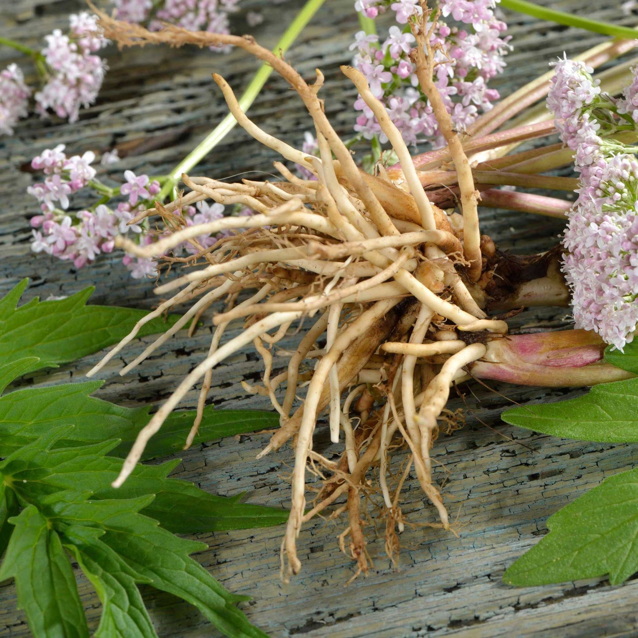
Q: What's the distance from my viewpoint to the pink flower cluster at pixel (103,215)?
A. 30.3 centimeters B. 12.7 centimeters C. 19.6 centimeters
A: C. 19.6 centimeters
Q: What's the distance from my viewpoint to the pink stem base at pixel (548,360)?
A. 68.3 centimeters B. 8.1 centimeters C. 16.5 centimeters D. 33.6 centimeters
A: C. 16.5 centimeters
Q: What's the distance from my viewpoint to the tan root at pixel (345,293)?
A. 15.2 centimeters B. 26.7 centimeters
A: A. 15.2 centimeters
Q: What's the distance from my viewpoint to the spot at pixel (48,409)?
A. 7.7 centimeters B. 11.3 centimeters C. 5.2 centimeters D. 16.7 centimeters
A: D. 16.7 centimeters
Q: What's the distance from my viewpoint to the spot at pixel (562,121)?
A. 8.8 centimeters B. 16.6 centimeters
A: B. 16.6 centimeters
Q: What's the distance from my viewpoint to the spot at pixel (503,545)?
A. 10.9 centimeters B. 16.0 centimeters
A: B. 16.0 centimeters
